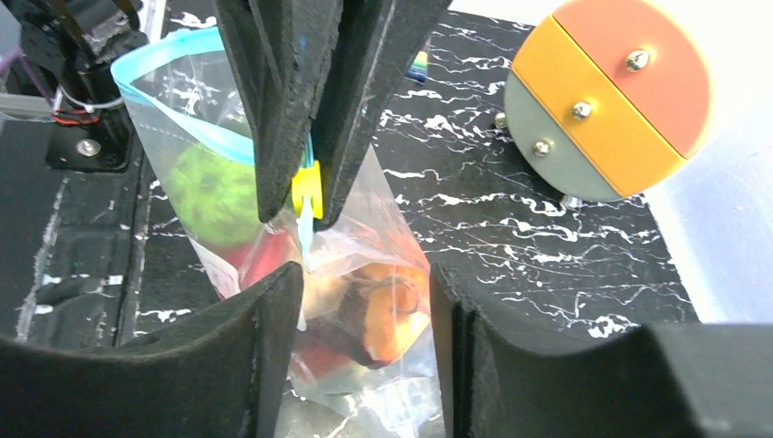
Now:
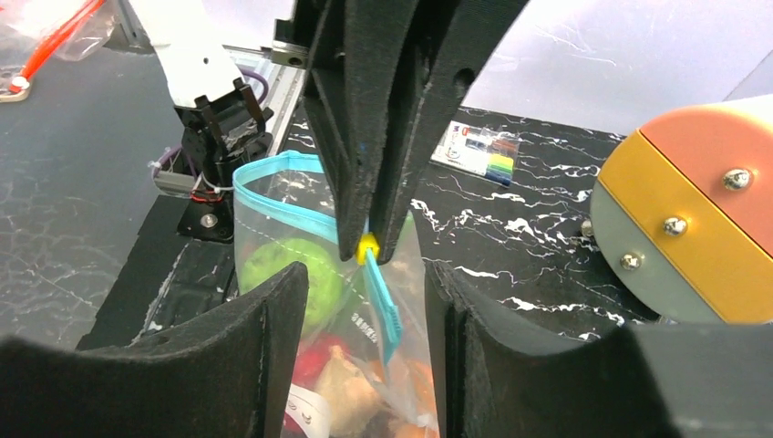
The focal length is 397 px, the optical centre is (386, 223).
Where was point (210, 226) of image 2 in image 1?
[91, 155]
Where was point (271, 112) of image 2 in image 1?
[140, 2]
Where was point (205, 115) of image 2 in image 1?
[52, 5]
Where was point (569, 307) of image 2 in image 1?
[489, 197]
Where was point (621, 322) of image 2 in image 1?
[532, 204]
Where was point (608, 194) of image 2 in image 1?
[522, 84]
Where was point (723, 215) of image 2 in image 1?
[622, 97]
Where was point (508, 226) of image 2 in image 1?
[427, 124]
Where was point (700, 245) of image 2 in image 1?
[602, 126]
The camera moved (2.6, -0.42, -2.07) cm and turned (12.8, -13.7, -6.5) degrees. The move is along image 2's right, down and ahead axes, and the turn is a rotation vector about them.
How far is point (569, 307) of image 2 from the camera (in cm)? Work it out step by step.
Same point in image 1: (489, 197)
Lens distortion: small
Without the rotation = (489, 197) rotated by (-12.8, 13.7, 6.5) degrees = (599, 308)
Shift in x = 599 - 569 = 30 px
Pixels from centre = 599 - 386 = 213 px
Depth = (focal length * move right - pixels from centre * move ahead) / shift = (397 * 2.6 - 213 * (-2.07)) / 30 = (1032.2 - (-440.91)) / 30 = 1473.11 / 30 = 49.1 cm
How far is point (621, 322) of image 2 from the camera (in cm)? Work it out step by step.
Same point in image 1: (532, 204)
Lens distortion: small
Without the rotation = (532, 204) rotated by (-12.8, 13.7, 6.5) degrees = (653, 323)
Shift in x = 653 - 621 = 32 px
Pixels from centre = 653 - 386 = 267 px
Depth = (focal length * move right - pixels from centre * move ahead) / shift = (397 * 2.6 - 267 * (-2.07)) / 32 = (1032.2 - (-552.69)) / 32 = 1584.89 / 32 = 49.5 cm
